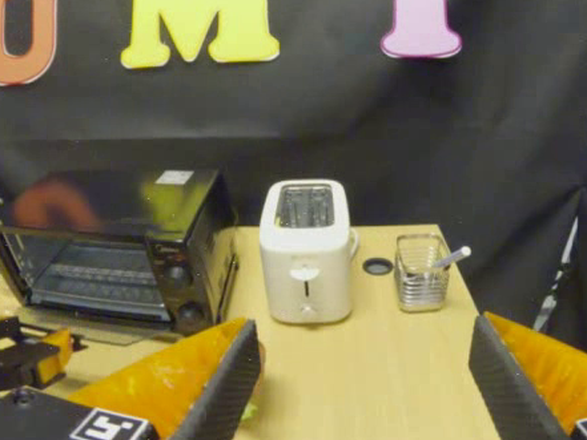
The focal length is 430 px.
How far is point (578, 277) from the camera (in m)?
0.966
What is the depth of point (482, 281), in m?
1.046
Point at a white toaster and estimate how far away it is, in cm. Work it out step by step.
Location: (306, 231)
Endpoints: (261, 251), (354, 251)
Apparent size = 354 - 261 = 93 px
Real size: about 12.4 cm
Distance = focal length * real size / apparent size = 430 * 12.4 / 93 = 57.3 cm
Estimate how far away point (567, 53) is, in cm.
85.0
